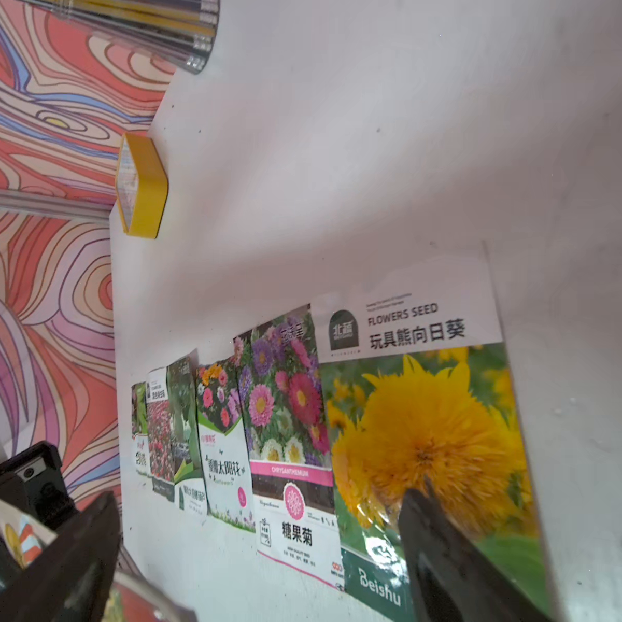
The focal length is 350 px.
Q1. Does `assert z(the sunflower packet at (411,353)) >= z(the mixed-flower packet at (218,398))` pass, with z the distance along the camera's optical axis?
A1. no

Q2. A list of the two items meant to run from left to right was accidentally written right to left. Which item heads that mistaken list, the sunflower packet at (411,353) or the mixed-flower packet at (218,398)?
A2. the sunflower packet

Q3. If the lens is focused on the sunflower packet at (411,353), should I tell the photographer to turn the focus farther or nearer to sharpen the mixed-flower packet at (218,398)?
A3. farther

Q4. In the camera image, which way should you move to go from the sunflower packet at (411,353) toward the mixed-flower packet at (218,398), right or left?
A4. left

